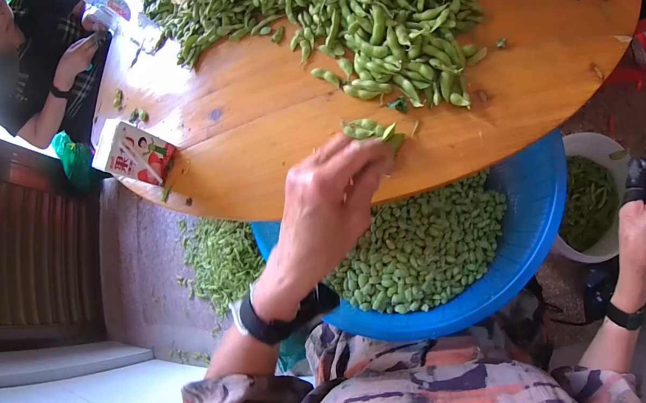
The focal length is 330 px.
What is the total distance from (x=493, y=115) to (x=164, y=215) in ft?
4.689

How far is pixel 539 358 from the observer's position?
1.103 feet

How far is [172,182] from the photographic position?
42.5 centimetres

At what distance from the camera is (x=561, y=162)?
303mm

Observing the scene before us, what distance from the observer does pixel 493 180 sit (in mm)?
460

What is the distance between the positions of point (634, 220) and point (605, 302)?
0.344 ft

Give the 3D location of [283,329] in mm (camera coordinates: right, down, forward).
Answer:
(-39, 120, 293)

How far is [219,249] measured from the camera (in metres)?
1.190

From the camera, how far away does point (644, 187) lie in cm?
22.1

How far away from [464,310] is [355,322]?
0.438ft

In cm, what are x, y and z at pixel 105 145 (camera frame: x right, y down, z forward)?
(-27.4, -6.8, 34.1)

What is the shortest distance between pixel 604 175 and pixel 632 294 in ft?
2.151

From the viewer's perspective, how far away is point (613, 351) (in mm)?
232

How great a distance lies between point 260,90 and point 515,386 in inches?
17.27

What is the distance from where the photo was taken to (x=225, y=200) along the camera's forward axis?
1.289 ft

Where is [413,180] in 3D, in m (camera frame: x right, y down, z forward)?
(0.091, -0.021, 0.323)

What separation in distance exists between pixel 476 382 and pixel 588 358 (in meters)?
0.187

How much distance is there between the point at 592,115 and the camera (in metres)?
0.874
